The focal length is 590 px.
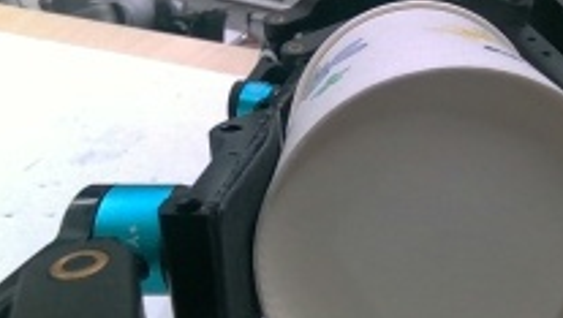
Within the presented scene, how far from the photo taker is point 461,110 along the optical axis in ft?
0.248

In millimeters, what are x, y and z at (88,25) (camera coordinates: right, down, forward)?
(-182, -129, 607)

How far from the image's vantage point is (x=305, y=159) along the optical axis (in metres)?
0.081

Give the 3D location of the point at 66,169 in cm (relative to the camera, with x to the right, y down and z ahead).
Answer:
(-12.2, 0.6, 36.8)

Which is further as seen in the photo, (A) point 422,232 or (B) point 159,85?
(B) point 159,85

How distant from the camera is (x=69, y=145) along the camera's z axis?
392 millimetres

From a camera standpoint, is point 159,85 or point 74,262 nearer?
point 74,262

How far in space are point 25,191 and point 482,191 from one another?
12.41 inches

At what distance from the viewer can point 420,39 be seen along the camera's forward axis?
0.093 meters

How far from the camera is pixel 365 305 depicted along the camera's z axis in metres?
0.084

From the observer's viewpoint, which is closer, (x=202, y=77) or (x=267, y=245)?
(x=267, y=245)

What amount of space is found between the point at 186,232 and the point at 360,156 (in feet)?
0.080

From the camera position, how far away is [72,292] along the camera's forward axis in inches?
2.73

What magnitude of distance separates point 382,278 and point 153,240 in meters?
0.032

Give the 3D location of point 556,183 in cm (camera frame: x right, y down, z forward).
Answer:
(3.8, 0.3, 7.6)

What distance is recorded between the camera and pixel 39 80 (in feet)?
1.547

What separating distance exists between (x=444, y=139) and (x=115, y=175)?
0.314 metres

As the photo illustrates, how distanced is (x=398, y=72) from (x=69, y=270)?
1.83 inches

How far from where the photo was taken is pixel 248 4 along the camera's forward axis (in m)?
2.721

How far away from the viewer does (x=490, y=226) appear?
79mm
